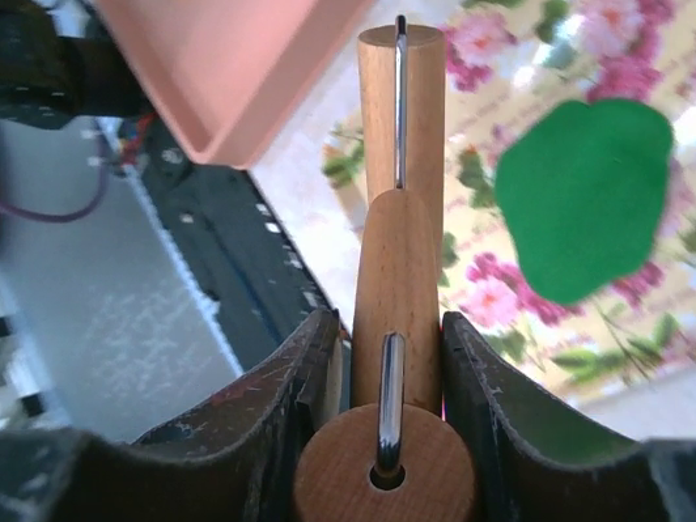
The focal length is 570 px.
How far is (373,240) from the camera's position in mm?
167

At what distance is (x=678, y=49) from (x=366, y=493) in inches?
9.92

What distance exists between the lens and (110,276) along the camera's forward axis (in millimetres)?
611

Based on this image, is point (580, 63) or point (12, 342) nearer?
point (580, 63)

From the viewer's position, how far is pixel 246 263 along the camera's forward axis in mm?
468

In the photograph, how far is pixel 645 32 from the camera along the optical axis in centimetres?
24.7

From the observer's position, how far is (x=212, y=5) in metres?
0.425

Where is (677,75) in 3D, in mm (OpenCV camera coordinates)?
(150, -85, 241)

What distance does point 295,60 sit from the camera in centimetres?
36.8

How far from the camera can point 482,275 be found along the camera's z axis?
0.326 m

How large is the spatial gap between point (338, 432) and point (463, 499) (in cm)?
2.1

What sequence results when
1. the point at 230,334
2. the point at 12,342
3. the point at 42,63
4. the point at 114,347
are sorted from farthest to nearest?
1. the point at 12,342
2. the point at 114,347
3. the point at 230,334
4. the point at 42,63

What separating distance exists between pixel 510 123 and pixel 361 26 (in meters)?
0.124

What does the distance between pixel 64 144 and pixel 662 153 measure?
592mm

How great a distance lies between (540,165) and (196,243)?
31.6cm

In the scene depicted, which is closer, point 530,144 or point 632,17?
point 632,17

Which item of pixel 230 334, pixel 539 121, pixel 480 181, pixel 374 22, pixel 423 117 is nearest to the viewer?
pixel 423 117

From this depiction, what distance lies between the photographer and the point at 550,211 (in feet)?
0.950

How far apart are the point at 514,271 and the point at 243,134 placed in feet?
0.716

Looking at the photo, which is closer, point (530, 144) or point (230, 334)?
point (530, 144)

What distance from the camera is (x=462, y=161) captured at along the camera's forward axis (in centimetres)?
32.1

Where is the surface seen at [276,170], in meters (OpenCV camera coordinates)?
(-0.053, -0.068, 0.433)

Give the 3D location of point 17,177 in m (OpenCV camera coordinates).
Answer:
(-0.396, -0.102, 0.719)
